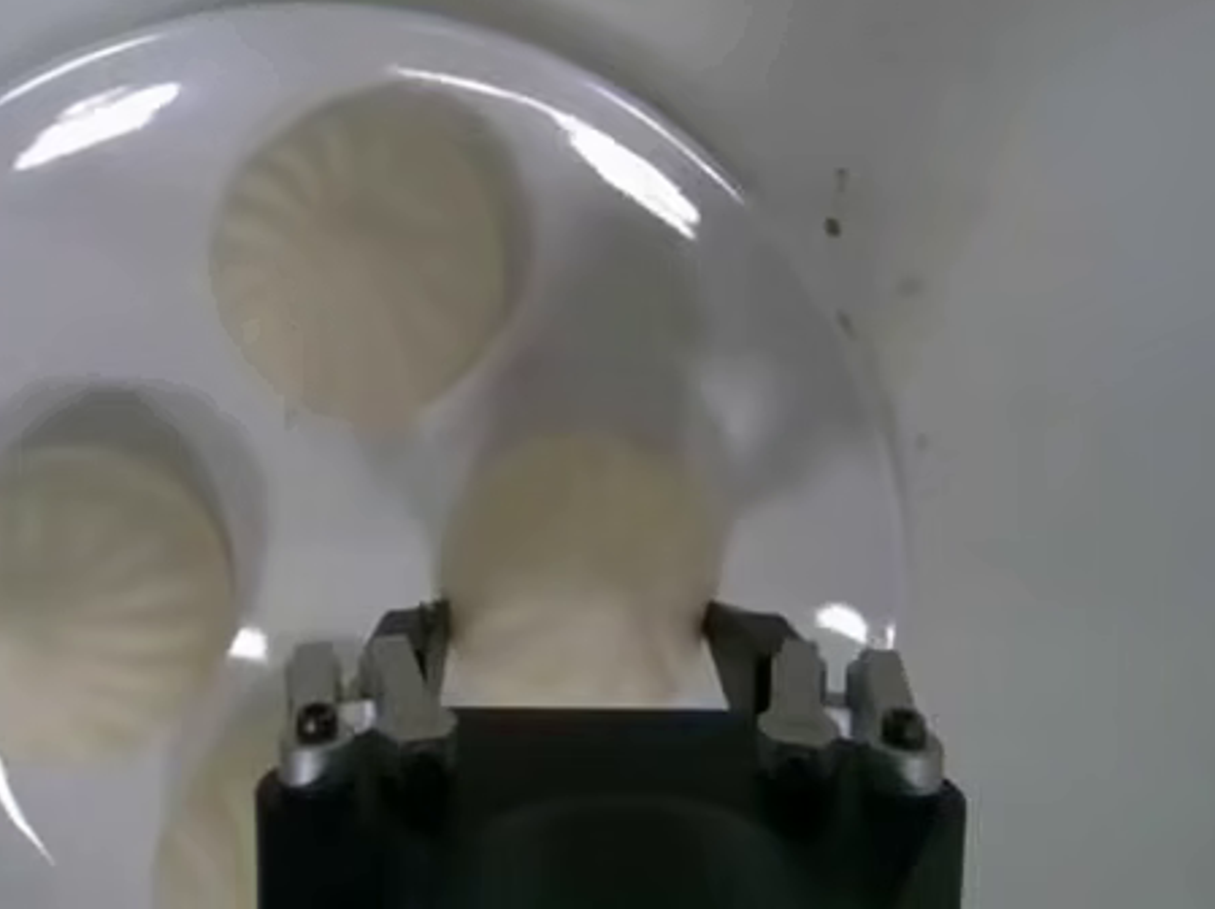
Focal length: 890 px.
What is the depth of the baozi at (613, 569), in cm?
23.5
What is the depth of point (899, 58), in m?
0.280
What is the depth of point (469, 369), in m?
0.257
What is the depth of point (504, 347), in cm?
26.1
